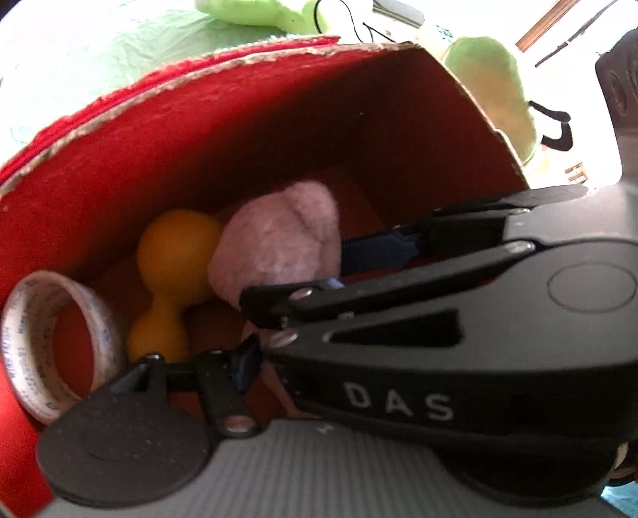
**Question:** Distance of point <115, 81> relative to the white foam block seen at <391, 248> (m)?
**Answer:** This image doesn't seem to have a white foam block in it.

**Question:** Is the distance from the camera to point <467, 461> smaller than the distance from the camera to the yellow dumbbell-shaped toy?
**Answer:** Yes.

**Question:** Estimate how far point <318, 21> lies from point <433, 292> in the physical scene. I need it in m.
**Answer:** Roughly 0.273 m in a straight line.

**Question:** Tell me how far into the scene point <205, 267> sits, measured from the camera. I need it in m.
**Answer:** Maybe 0.144 m.

